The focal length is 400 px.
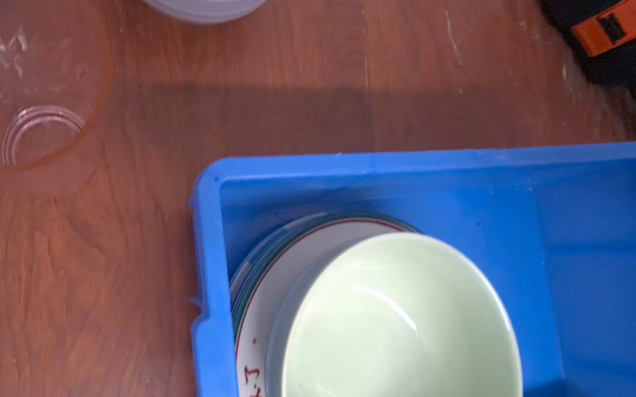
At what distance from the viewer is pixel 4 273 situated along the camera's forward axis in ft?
0.730

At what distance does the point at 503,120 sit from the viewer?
45.6 cm

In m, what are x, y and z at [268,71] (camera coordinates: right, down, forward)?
(-0.045, -0.100, 0.340)

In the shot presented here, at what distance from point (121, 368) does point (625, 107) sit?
0.585 m

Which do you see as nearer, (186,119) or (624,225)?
(186,119)

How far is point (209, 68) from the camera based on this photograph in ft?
1.034

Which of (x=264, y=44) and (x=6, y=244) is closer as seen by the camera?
(x=6, y=244)

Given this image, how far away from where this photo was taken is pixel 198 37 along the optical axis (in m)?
0.315

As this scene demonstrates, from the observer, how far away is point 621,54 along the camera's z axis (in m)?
0.482

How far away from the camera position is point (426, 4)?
433mm

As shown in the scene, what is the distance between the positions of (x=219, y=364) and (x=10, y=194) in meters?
0.183

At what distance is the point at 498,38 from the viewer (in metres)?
0.471

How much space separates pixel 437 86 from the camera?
423 millimetres

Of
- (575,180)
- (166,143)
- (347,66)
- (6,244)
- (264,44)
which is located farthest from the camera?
(575,180)

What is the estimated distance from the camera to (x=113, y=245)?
259 mm

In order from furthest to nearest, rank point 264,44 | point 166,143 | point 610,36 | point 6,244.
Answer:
point 610,36 > point 264,44 > point 166,143 > point 6,244

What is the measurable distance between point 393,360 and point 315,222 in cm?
10.6

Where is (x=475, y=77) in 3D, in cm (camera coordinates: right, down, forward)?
(14.7, -11.1, 44.7)

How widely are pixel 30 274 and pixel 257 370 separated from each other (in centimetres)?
16.5

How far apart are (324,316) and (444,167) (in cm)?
11.7

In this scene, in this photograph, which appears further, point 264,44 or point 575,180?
point 575,180

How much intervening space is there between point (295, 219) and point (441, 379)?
13.8cm

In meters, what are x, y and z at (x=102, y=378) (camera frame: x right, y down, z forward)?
(-0.147, 0.116, 0.244)
